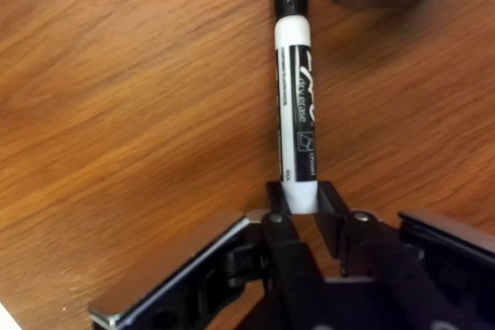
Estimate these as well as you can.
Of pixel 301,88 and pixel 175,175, pixel 301,88 is higher.
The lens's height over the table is 189 mm.
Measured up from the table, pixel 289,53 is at 22 mm.
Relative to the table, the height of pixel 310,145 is 31 mm.
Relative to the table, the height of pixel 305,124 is 30 mm.
